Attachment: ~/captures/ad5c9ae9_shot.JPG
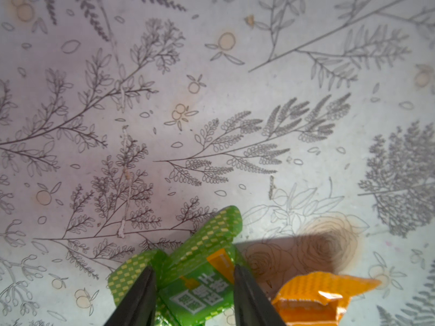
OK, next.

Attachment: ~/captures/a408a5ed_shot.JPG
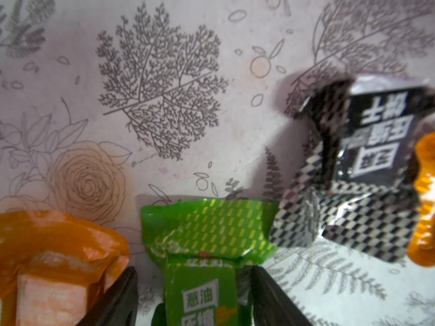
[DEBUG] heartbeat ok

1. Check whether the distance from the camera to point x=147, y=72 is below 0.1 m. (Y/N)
Y
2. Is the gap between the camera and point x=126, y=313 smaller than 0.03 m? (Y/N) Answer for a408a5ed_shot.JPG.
N
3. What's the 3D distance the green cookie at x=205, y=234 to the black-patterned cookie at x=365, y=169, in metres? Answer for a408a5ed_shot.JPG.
0.071 m
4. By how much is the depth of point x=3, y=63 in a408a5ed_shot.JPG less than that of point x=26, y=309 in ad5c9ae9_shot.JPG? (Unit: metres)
0.034 m
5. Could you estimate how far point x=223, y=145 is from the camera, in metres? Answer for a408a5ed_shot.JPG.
0.084 m
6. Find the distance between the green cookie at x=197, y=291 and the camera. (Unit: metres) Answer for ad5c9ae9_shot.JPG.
0.094 m
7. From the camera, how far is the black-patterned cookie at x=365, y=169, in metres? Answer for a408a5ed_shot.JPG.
0.081 m
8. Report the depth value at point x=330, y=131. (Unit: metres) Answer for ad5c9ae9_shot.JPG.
0.106 m
